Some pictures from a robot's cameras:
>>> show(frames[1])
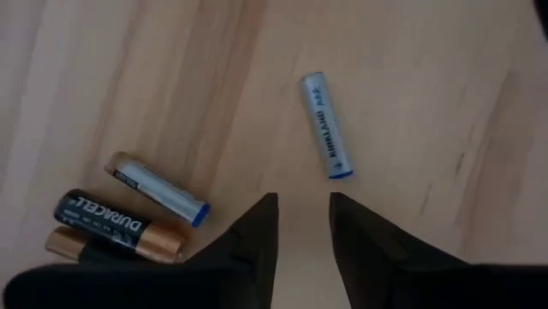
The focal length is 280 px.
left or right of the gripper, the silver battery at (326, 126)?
right

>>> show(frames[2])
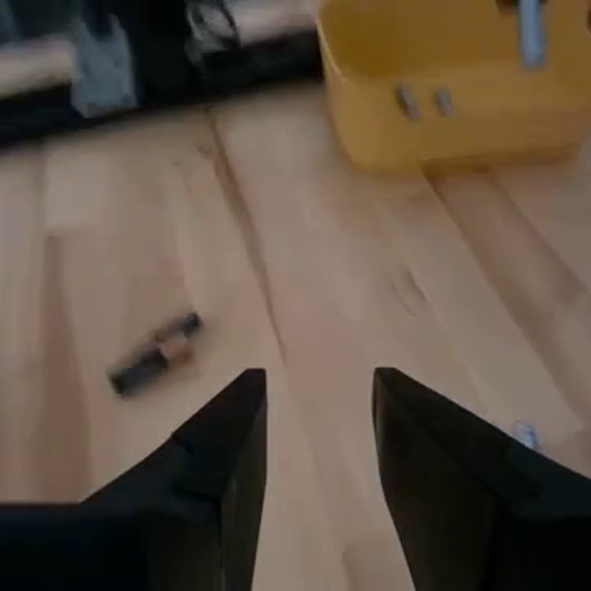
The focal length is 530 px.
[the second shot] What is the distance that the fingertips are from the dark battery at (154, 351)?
around 0.203m

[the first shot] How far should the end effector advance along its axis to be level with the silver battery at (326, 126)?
around 0.017m

